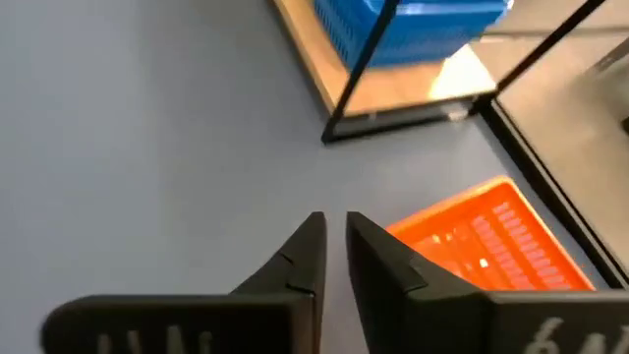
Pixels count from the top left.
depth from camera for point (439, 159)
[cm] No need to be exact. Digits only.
32
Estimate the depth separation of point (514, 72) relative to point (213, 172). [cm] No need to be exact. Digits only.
7
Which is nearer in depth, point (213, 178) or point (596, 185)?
point (213, 178)
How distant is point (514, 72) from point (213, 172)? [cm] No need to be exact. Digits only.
31
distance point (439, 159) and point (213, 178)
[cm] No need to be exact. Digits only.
21
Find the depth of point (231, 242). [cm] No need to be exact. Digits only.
23
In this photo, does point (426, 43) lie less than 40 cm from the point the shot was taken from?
Yes.
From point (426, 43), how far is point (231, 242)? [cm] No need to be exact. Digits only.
23
